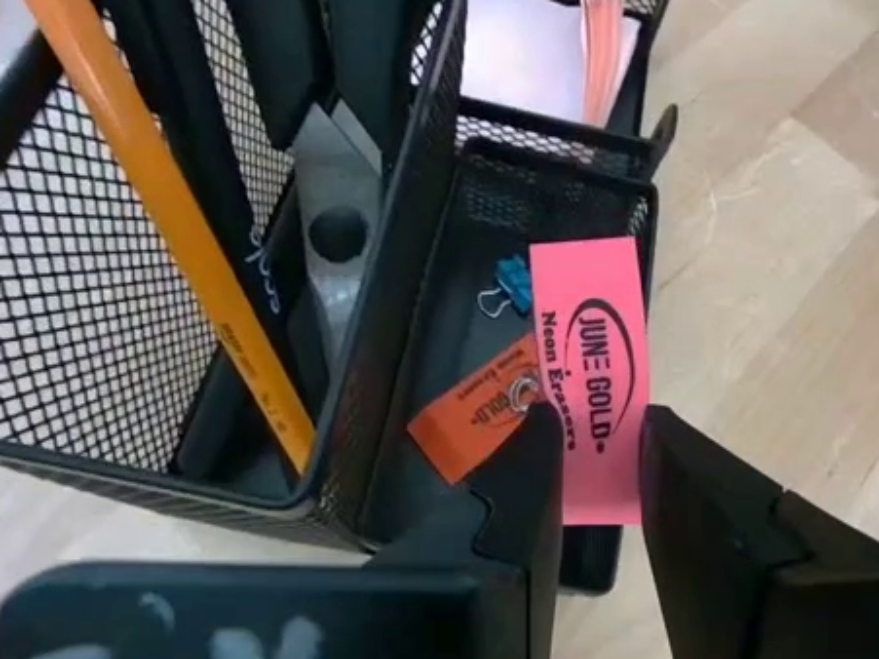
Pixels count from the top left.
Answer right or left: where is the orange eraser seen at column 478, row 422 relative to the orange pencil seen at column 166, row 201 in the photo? Right.
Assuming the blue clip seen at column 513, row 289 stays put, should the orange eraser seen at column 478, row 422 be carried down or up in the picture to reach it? Up.
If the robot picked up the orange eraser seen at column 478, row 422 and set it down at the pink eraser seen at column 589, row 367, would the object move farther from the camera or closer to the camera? Closer.
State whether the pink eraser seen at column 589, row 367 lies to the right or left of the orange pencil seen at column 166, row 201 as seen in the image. Right.
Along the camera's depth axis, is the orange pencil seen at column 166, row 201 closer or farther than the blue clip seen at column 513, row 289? Closer.
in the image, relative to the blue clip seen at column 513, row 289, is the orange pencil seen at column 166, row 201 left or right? Left.
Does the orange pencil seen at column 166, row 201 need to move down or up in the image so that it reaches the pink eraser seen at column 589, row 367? Down.
